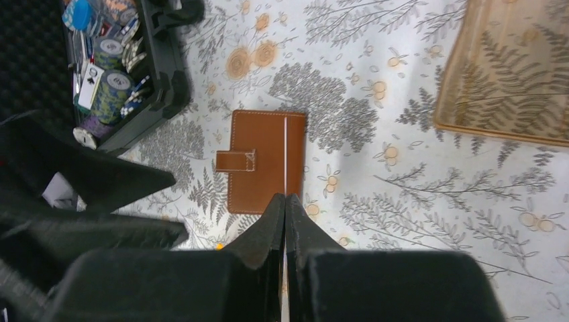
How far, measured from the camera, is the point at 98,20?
410 millimetres

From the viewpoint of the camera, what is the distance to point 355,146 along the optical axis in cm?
27.0

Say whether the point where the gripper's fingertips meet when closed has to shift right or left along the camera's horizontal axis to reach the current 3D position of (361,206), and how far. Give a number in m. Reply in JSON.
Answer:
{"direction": "right", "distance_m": 0.069}

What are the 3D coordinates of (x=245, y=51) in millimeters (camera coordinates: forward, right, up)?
(347, -50, 135)

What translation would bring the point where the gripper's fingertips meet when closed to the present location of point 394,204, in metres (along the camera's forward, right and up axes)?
(0.101, 0.094, -0.016)

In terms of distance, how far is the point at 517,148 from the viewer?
205 mm

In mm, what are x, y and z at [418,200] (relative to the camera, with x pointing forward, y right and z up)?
(240, 109, -30)

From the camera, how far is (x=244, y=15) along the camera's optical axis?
13.77 inches

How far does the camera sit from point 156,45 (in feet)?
1.205

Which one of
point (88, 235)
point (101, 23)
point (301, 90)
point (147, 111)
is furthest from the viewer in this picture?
point (101, 23)

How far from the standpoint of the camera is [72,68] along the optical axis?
18.08 inches

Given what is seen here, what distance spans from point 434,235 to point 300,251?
0.197 metres

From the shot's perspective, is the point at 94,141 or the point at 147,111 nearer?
the point at 147,111

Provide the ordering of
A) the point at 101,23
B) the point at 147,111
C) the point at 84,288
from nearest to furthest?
the point at 84,288, the point at 147,111, the point at 101,23

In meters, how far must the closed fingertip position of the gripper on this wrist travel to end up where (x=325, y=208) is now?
0.144

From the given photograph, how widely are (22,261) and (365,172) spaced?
0.794ft

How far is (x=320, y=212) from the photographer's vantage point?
0.289 m

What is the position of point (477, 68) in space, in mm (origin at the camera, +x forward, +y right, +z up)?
(219, 145, 73)

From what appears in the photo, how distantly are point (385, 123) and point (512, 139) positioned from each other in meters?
0.092

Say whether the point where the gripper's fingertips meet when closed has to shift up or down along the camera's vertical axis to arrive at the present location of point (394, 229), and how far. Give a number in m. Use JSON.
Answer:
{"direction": "down", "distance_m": 0.038}

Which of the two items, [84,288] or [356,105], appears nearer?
[84,288]

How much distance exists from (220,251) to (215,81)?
1.213 feet

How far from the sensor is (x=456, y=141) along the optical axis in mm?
226

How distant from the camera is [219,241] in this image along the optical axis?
36.4cm

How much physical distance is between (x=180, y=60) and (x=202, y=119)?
0.295ft

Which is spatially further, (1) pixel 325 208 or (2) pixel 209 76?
(2) pixel 209 76

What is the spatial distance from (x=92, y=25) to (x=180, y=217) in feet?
1.003
